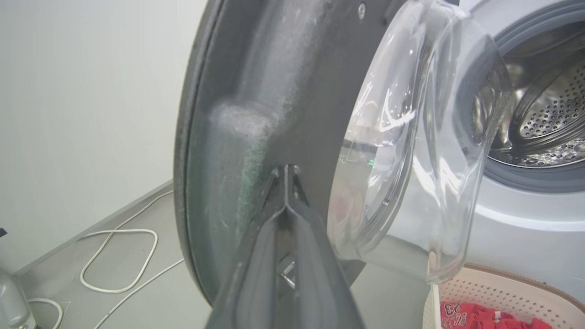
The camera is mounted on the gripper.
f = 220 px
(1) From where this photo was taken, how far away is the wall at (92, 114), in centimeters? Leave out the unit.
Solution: 65
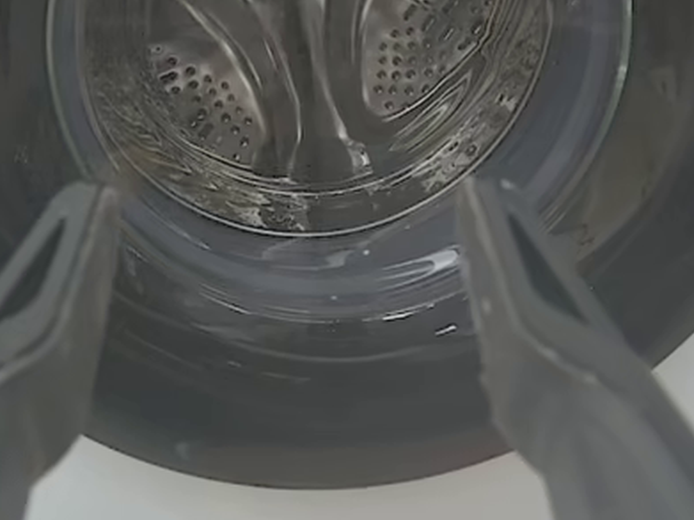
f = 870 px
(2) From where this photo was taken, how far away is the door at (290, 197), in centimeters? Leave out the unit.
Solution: 54
